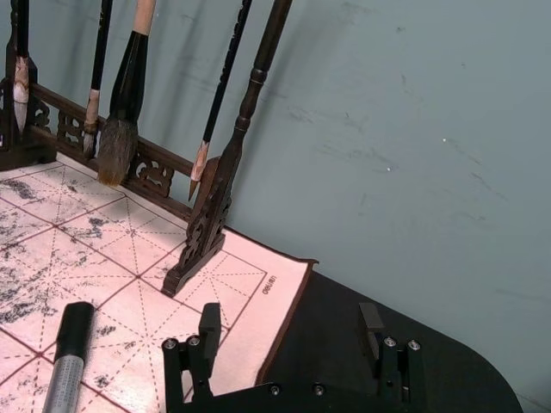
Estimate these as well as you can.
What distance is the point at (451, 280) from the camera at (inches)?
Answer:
Estimated at 15.4 inches.
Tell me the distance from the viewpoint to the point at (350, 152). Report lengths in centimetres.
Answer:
The camera is 37.8 centimetres from the point at (350, 152).
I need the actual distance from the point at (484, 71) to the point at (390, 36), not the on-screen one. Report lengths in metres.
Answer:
The distance is about 0.095 metres.
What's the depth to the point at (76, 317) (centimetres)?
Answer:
It's 23.8 centimetres away.
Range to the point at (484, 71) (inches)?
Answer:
Approximately 12.6 inches.
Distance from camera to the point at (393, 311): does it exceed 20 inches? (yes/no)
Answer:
no
